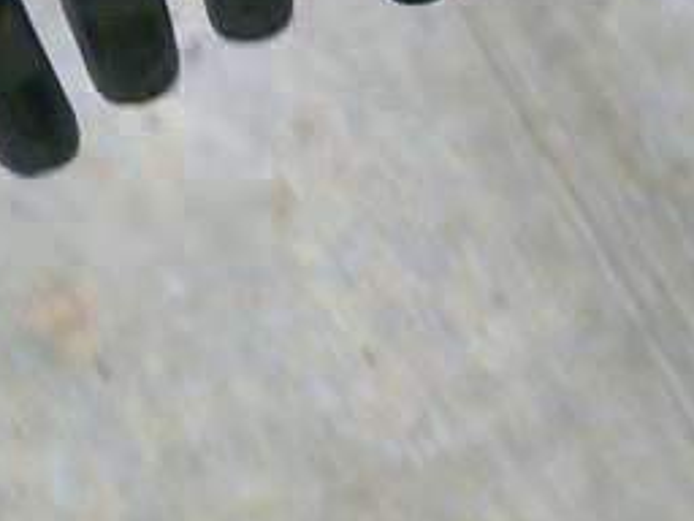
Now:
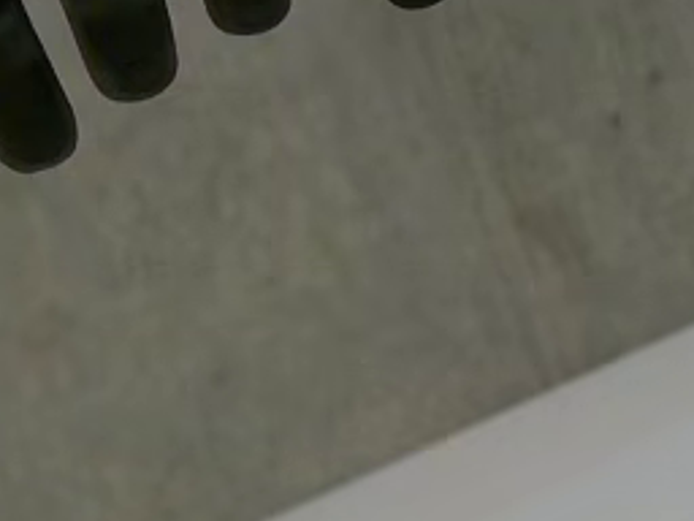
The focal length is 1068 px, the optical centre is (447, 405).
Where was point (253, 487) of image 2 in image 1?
out of view
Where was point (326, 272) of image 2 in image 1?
out of view
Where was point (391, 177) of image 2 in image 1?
out of view
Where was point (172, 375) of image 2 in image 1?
out of view
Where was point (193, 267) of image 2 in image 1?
out of view
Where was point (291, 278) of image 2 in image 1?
out of view
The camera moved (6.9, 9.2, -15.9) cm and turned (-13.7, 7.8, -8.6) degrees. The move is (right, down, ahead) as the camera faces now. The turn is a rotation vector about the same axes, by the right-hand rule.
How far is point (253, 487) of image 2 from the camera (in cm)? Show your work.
Match in image 1: out of view, so can't triangulate
Depth ≈ 70.1 cm
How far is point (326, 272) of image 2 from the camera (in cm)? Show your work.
Match in image 1: out of view, so can't triangulate
Depth ≈ 68.6 cm
